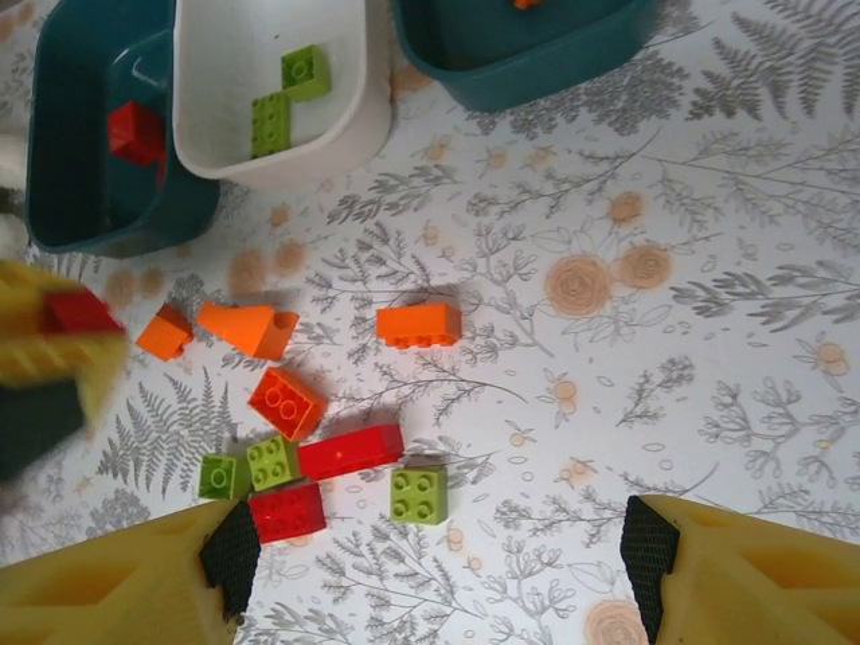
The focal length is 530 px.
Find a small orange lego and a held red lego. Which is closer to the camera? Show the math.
Small orange lego: at (165, 332), depth ≈ 41.7 cm
Held red lego: at (79, 313), depth ≈ 23.2 cm
Comparison: 23.2 < 41.7
Answer: held red lego
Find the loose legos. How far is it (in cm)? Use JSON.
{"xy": [351, 453], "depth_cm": 33.2}
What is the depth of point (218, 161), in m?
0.39
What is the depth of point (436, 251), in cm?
36.6
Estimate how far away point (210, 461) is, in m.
0.39
